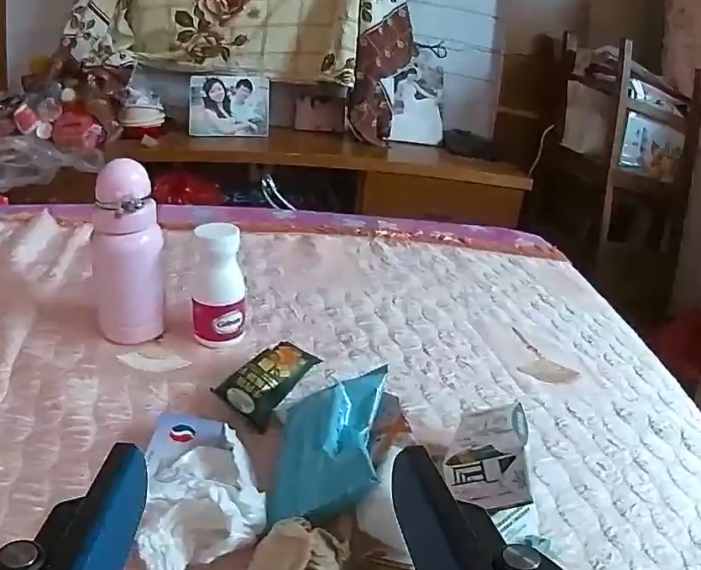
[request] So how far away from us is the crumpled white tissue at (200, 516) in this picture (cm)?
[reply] approx. 23.6 centimetres
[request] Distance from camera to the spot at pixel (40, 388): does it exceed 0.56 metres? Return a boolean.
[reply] false
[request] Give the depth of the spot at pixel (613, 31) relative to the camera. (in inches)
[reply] approx. 64.2 inches
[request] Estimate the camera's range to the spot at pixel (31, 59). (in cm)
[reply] approx. 141.0 centimetres
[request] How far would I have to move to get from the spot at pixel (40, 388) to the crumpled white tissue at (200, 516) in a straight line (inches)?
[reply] approx. 8.7 inches
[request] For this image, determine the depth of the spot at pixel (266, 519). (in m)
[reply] approx. 0.275 metres
